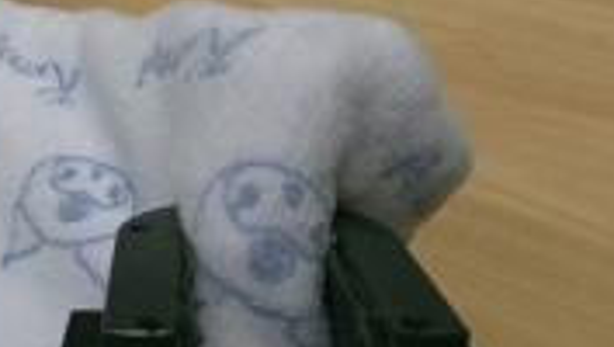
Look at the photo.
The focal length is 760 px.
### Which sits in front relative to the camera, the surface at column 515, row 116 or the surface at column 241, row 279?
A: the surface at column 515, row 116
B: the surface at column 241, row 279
B

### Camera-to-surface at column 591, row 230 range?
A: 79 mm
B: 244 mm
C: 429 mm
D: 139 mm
B

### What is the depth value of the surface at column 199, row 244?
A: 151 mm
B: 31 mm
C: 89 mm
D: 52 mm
C

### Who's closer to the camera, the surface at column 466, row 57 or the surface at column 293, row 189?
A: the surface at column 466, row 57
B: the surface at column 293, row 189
B

